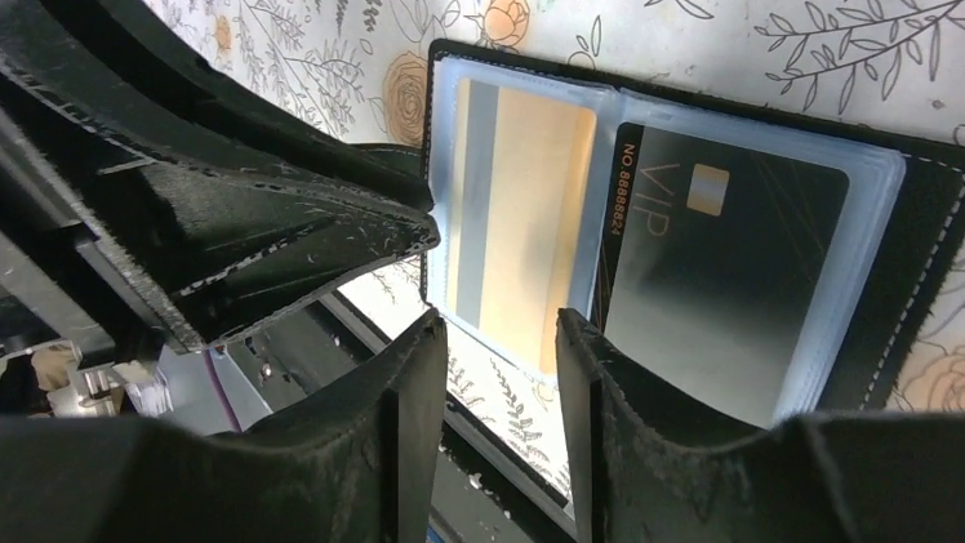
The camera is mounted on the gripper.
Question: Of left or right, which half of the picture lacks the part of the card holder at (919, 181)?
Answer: left

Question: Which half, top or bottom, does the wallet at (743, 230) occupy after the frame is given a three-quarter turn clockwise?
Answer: top

